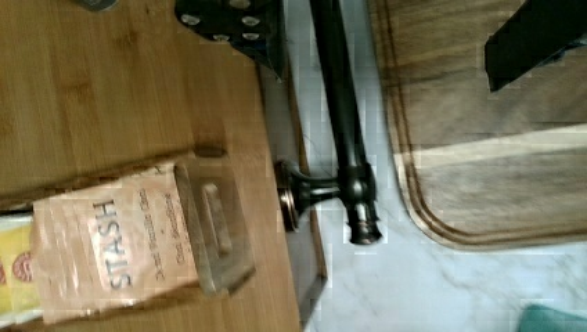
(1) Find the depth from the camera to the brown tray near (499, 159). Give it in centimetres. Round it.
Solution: 35 cm.
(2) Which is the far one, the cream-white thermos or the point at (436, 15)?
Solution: Not in the image.
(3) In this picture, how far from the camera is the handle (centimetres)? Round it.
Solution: 30 cm.
